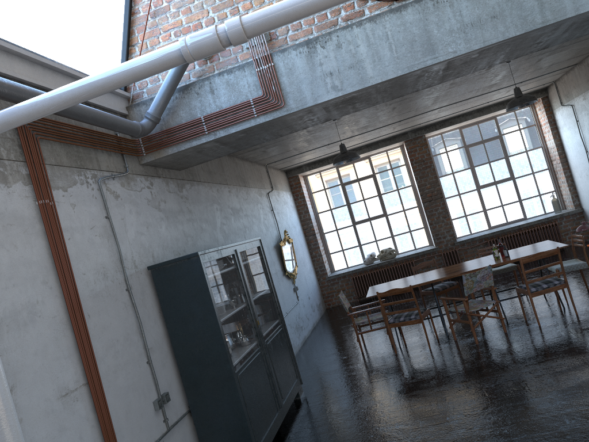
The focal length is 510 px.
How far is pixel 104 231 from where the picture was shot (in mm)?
4664

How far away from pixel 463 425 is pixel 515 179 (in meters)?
10.1

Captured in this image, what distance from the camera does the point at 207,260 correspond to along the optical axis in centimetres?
523

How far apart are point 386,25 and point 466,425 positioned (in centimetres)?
397

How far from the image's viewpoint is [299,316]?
1077 centimetres

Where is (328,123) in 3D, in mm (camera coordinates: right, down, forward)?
(594, -1720, 8998)

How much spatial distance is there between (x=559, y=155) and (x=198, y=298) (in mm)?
10842

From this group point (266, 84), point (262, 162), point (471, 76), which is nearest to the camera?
point (266, 84)

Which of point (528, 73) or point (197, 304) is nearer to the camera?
point (197, 304)

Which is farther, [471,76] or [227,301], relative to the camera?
[471,76]

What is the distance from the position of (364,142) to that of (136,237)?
8.46 meters

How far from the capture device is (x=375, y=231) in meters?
14.3

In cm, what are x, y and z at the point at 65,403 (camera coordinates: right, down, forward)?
(-161, 128, 358)

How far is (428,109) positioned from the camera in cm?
1056

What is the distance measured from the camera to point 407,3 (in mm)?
5082

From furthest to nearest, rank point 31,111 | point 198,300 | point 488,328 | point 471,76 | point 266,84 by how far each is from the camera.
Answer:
point 471,76 > point 488,328 > point 266,84 > point 198,300 > point 31,111

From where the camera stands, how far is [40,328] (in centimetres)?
356

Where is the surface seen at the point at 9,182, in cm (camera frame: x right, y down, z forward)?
(-205, -28, 367)

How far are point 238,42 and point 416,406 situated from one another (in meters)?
4.70

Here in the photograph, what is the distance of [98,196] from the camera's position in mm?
4719

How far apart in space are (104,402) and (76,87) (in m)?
2.61

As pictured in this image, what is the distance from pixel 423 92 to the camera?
876 centimetres

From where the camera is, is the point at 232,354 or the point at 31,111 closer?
the point at 31,111
